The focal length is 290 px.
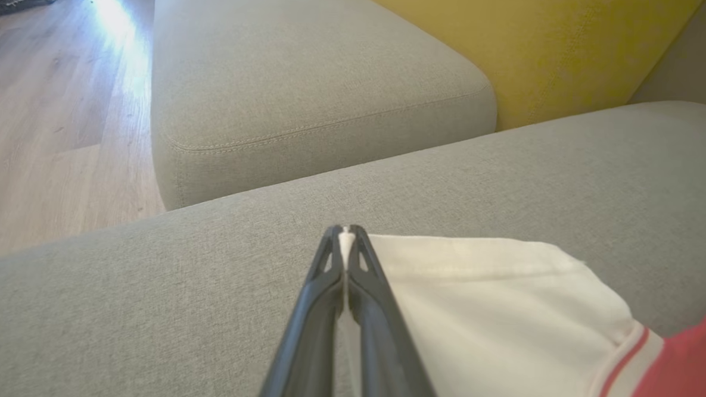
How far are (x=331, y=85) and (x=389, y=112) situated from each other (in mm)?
92

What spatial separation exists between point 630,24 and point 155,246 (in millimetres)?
679

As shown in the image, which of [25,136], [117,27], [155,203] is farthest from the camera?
[117,27]

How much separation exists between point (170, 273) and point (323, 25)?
527 millimetres

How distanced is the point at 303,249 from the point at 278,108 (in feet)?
0.81

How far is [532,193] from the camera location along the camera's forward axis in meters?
0.25

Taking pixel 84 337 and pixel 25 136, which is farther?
pixel 25 136

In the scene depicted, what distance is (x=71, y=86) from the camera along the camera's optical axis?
1103mm

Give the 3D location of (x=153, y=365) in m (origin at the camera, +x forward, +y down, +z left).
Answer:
(0.149, 0.092, 0.110)

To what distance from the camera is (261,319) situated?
0.17 metres

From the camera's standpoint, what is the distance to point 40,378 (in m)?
0.14

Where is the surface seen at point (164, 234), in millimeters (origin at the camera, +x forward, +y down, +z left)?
(223, 28, 149)

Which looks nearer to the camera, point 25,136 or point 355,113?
point 355,113

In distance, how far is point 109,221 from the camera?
66.8cm

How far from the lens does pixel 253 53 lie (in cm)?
46.2

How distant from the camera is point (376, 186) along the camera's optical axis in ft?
0.87

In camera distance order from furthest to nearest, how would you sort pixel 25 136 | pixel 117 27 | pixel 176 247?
pixel 117 27
pixel 25 136
pixel 176 247

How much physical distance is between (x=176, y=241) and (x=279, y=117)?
0.22 metres

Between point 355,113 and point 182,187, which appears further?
point 355,113

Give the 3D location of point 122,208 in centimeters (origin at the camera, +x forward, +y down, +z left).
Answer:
(70.0, 2.5, 58.0)

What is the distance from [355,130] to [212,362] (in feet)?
1.07

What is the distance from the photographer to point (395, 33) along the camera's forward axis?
569mm

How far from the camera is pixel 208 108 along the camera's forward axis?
0.38 m
